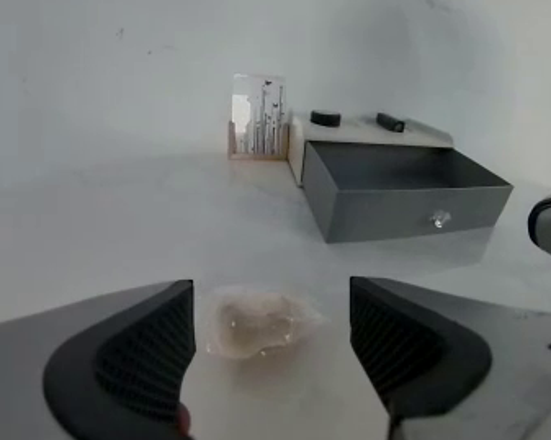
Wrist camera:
[request] Work out how far the surface at (497, 100) is from the surface at (499, 64). Answer in a sentence.
[reply] My estimate is 0.083 m.
[request] Work out how far the surface at (455, 141) is from the surface at (291, 98). Answer in a sentence.
[reply] My estimate is 0.378 m.
[request] Work out how far the surface at (345, 2) is from the surface at (300, 372). Answer in a sentence.
[reply] My estimate is 0.481 m.
[request] camera to the surface at (360, 31) distance pls
Answer in a sentence.
[reply] I'd estimate 0.327 m.
[request] Depth ordering question: the surface at (291, 98) in front of the surface at (455, 141) relative to the camera? Reply YES or NO.
[reply] YES
[request] 1 m — is the surface at (497, 100) closer than that to the camera? Reply YES or NO.
[reply] YES
[request] At what distance from the camera does the surface at (499, 64) appear? Tell me briefly.
[reply] 0.360 m or so.
[request] The surface at (345, 2) is how far from the camera? Answer in a sentence.
[reply] It's roughly 0.298 m from the lens.
